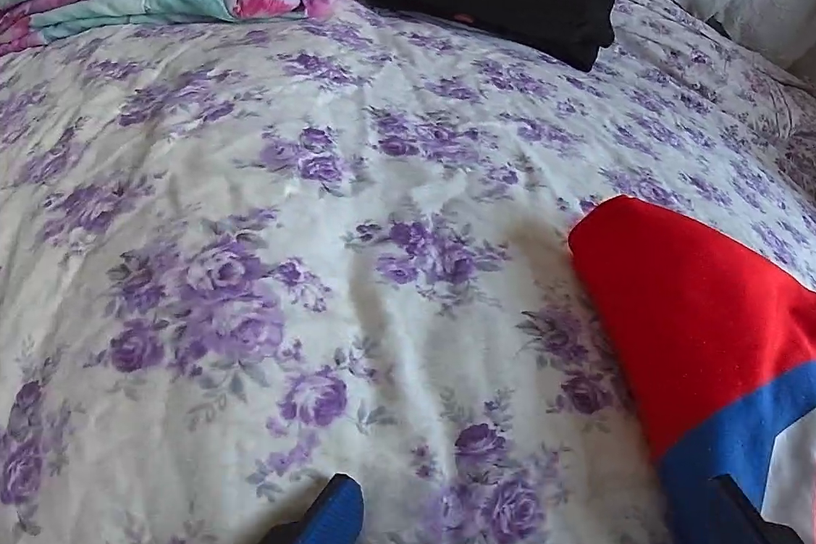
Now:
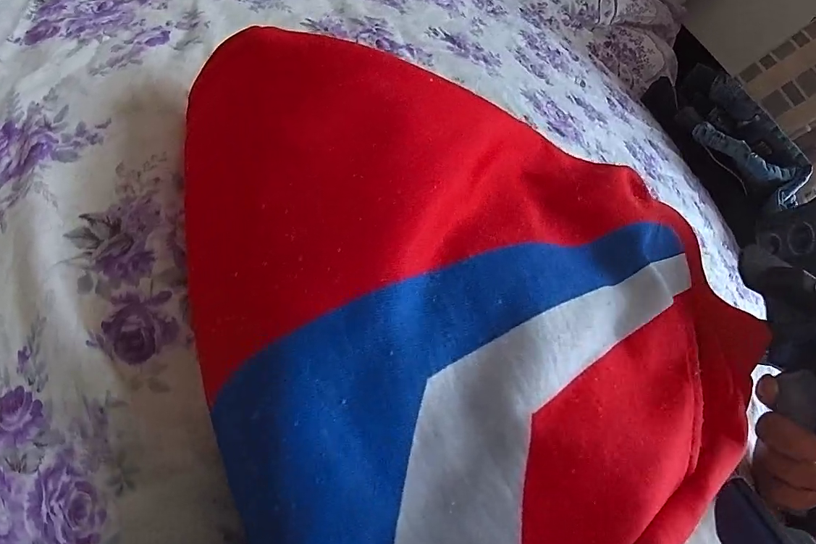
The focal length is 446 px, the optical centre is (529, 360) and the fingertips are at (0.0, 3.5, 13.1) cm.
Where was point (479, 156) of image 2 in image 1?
[775, 303]
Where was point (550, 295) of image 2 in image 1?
out of view
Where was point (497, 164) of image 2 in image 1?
[781, 306]
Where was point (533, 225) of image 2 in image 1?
[807, 347]
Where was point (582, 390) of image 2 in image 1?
out of view
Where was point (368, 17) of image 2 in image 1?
[638, 166]
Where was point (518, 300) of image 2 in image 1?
[810, 396]
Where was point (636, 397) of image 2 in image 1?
out of view
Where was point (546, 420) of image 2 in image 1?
out of view
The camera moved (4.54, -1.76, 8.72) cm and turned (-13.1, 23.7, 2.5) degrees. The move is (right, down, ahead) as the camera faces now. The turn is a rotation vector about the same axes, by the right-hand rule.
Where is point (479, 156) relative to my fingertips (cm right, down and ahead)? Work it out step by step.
In image 1: (775, 303)
Lens distortion: too large to triangulate
Depth: about 12.2 cm
Right of the camera: about -1.5 cm
Down from the camera: about -6.0 cm
Offset = (right, down, depth) - fingertips = (-1.5, -6.0, 12.2) - (0.0, 3.5, 13.1) = (-1.5, -9.5, -0.9) cm
Would the fingertips close on that exact spot? no
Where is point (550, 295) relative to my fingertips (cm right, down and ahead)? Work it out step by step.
In image 1: out of view, so can't triangulate
Depth: about 12.0 cm
Right of the camera = (x - centre x) * depth / focal length = (550 - 529) * 12.0 / 446 = 0.6 cm
Down from the camera = (y - centre y) * depth / focal length = (295 - 360) * 12.0 / 446 = -1.7 cm
Offset = (right, down, depth) - fingertips = (0.6, -1.7, 12.0) - (0.0, 3.5, 13.1) = (0.6, -5.2, -1.1) cm
Would the fingertips close on that exact spot? no
